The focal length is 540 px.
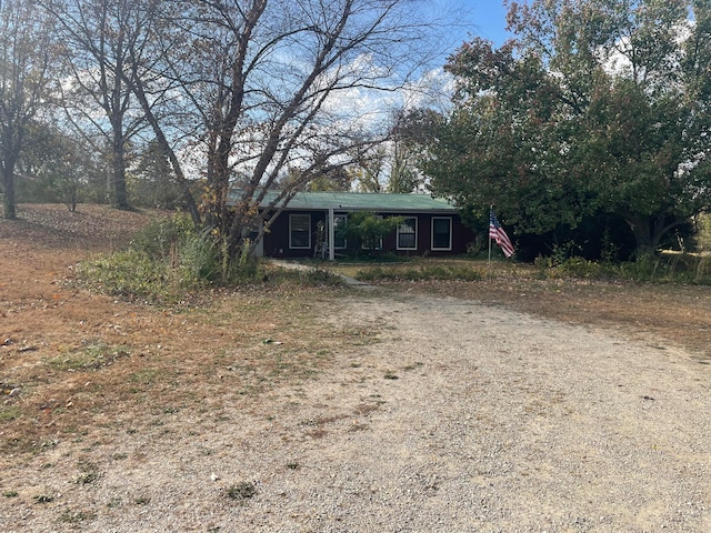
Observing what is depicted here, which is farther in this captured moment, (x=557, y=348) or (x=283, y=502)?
(x=557, y=348)

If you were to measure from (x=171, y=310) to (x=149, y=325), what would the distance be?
4.35 feet

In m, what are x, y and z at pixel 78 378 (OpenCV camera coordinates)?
(-2.42, 0.97, 4.68)

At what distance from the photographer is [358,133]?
39.9 feet

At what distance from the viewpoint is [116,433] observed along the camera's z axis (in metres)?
3.62

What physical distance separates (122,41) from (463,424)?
1280 cm

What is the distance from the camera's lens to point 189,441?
3.53 m

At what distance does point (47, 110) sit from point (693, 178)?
22633 millimetres

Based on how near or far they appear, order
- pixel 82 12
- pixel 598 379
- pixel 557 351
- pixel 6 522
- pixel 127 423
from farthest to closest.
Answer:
pixel 82 12 > pixel 557 351 > pixel 598 379 > pixel 127 423 > pixel 6 522

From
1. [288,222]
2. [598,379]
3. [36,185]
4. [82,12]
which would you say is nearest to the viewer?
[598,379]

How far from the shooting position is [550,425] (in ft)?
12.8

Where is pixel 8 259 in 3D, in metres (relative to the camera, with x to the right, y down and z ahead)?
(-8.73, -0.18, 13.48)

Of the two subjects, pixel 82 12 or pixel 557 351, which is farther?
pixel 82 12

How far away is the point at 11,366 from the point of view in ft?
16.0

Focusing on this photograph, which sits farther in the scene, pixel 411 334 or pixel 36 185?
pixel 36 185

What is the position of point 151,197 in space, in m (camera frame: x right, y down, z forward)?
(-5.71, -1.94, 15.02)

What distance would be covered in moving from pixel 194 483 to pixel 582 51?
17.4m

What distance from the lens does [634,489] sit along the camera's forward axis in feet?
9.78

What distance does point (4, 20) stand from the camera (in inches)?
755

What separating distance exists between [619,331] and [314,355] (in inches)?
178

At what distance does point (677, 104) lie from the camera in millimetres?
14914

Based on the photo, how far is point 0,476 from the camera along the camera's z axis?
298 cm

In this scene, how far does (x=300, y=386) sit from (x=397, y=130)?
8.73 m
